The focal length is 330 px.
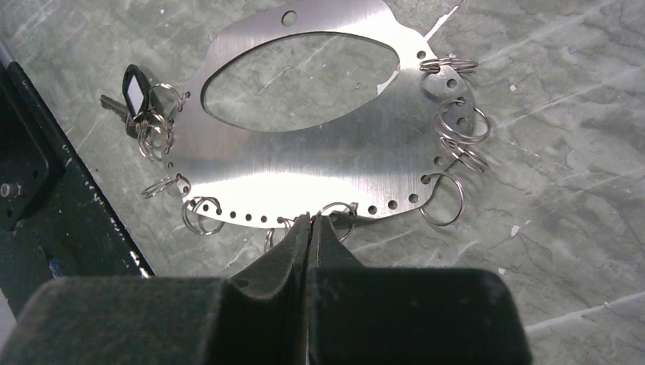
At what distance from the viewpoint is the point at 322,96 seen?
6.58 inches

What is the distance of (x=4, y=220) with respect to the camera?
246mm

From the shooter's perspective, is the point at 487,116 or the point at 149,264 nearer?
the point at 487,116

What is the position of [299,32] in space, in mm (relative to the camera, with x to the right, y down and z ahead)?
(-15, -78, 174)

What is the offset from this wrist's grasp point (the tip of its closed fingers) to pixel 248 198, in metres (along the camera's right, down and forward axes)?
(-0.037, -0.009, 0.027)

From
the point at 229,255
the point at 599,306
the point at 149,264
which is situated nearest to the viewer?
the point at 599,306

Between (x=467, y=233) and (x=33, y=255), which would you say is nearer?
(x=467, y=233)

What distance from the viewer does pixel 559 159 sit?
12.9 cm

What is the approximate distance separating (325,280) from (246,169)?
15.2cm

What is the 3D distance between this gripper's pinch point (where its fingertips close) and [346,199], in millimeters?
19

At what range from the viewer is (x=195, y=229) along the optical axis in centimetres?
19.2

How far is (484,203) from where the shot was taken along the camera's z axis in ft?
0.45

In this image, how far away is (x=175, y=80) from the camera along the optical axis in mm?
204

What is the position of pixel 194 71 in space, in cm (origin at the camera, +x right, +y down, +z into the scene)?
(-8.1, -6.6, 19.8)

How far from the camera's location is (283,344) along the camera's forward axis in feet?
0.19

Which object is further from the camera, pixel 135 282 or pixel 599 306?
pixel 599 306

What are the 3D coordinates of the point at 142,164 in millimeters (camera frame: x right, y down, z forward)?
(-119, -10, 210)

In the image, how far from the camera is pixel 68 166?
0.23 m

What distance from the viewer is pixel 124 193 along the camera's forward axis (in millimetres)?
215

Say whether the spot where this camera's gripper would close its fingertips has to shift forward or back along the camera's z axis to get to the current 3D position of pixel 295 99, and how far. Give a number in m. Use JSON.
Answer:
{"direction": "forward", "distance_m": 0.023}

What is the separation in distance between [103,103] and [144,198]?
0.256ft

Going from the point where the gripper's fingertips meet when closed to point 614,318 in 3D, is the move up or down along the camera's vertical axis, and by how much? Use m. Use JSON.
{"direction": "down", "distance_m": 0.032}

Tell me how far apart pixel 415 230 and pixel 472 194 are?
2.9 cm

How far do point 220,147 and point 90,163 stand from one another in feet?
0.38

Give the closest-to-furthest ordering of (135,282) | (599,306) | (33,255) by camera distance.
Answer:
(135,282), (599,306), (33,255)

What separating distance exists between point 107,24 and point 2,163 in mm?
135

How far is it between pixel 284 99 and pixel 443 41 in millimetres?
82
